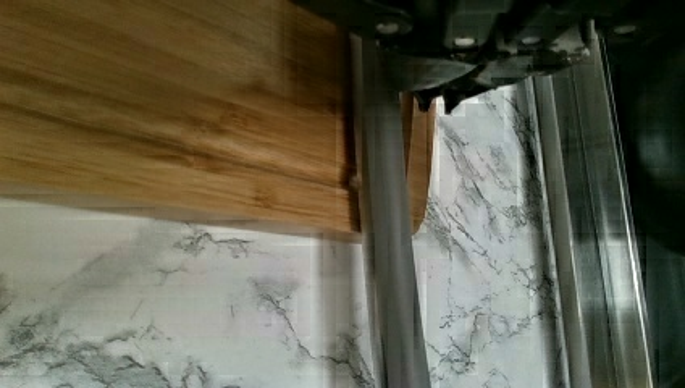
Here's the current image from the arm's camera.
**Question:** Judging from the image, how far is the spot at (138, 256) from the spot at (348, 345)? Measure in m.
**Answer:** approx. 0.085m

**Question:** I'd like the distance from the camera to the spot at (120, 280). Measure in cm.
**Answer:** approx. 13.3cm

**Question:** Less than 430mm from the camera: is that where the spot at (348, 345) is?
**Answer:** yes

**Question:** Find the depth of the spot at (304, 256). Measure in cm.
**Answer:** approx. 17.8cm

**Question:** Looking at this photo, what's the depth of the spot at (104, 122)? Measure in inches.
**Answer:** approx. 4.6in

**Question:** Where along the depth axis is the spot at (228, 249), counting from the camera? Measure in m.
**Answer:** approx. 0.157m

